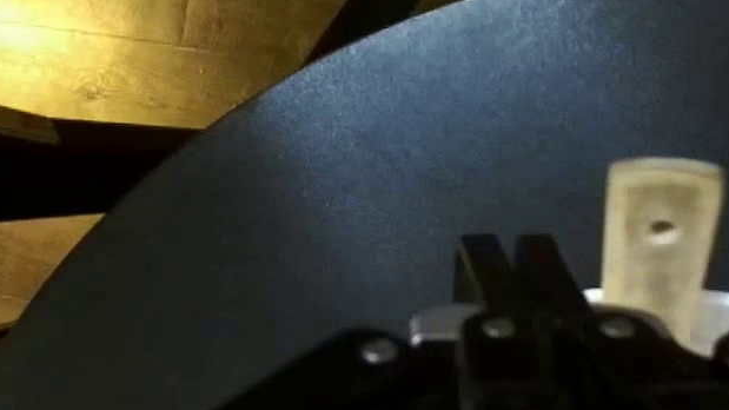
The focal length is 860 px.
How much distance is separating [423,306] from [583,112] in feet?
0.402

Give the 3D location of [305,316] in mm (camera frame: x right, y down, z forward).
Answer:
(-31, 59, 457)

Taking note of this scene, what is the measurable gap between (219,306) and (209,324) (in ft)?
0.040

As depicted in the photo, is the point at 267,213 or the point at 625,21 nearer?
the point at 625,21

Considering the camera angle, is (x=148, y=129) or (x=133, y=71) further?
(x=133, y=71)

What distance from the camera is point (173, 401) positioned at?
486 millimetres

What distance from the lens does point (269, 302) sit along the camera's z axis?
0.465 m

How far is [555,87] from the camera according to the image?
411mm

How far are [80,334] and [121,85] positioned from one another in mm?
945

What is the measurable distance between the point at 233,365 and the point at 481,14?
22.8 centimetres

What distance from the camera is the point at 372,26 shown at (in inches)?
47.86

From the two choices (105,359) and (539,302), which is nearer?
(539,302)

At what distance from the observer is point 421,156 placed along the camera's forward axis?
435 mm

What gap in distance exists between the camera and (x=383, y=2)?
1.210 metres

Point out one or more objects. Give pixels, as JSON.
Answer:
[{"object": "wooden spoon", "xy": [658, 263]}]

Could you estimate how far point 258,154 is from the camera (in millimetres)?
468

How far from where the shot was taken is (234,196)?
0.473 meters

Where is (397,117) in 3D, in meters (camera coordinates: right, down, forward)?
(0.017, -0.044, 0.439)
